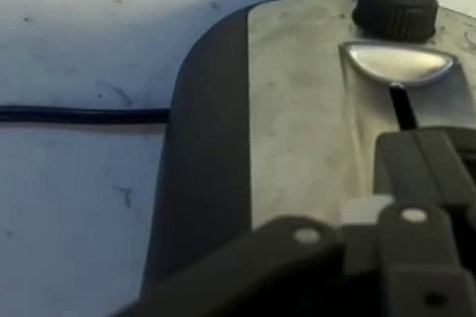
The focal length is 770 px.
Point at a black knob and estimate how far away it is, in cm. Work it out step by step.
Pixel: (396, 10)
Opposite edges: (356, 5), (436, 15)
Apparent size = sqrt((436 - 356)^2 + (15 - 5)^2) = 81 px
Real size: about 2.7 cm
Depth = focal length * real size / apparent size = 770 * 2.7 / 81 = 25.7 cm
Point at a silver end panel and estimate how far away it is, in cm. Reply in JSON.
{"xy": [303, 127], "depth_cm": 20.9}
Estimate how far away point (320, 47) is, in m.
0.246
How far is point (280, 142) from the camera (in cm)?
20.4
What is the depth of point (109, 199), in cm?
35.5
